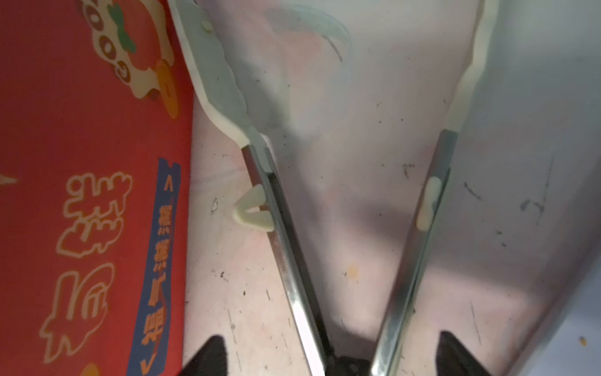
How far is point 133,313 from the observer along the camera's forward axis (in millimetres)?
142

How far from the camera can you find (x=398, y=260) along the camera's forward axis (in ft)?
0.465

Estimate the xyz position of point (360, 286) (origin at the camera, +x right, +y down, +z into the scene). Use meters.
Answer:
(0.030, 0.046, 0.147)

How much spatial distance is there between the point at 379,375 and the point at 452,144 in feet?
0.342

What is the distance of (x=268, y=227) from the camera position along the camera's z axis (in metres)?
0.148

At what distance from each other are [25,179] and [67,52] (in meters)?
0.040

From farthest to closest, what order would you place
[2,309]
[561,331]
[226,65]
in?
1. [226,65]
2. [561,331]
3. [2,309]

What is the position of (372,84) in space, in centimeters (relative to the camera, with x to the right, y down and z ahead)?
(3.8, -4.9, 14.9)

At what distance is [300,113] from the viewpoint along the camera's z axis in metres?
0.161

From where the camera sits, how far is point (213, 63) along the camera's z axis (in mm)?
163

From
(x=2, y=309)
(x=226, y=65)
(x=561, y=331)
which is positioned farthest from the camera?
(x=226, y=65)

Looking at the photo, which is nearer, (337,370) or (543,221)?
(543,221)

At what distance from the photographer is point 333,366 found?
0.145m

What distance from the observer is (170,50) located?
158 millimetres

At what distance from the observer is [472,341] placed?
13.0 cm

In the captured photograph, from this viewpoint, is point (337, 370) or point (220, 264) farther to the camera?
point (220, 264)

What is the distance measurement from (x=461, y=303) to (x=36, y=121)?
17.1 cm

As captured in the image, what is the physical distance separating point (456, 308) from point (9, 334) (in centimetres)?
16.1

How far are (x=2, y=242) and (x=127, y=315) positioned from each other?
62 millimetres

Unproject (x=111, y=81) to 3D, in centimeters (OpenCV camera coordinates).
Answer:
(-7.2, -3.8, 12.0)

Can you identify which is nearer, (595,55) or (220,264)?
(595,55)

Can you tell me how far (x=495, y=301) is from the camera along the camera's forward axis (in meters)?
0.127

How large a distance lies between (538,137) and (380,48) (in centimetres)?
8.3
